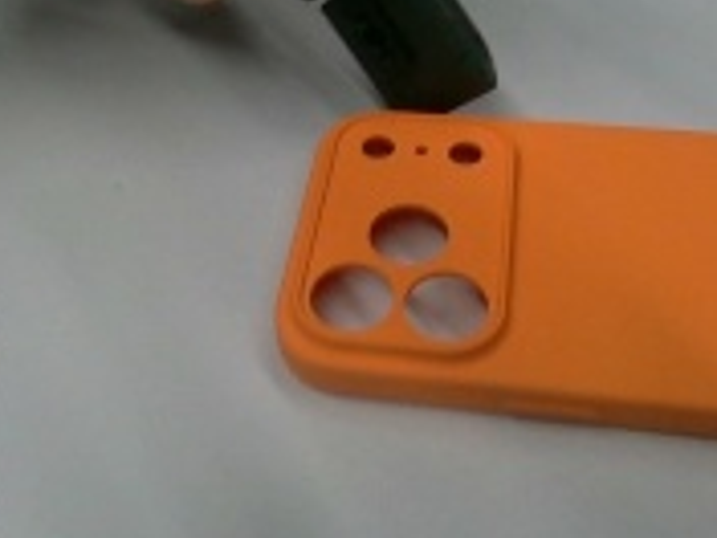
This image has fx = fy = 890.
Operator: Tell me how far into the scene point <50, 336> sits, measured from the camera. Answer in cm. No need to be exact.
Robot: roughly 19 centimeters
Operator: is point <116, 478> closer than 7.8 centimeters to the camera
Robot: nope
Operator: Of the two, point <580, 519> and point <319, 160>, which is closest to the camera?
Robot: point <580, 519>
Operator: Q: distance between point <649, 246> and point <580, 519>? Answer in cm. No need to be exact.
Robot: roughly 6 centimeters
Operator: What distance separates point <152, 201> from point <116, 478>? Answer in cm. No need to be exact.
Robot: roughly 7 centimeters
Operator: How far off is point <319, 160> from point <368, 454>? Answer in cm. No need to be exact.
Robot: roughly 7 centimeters
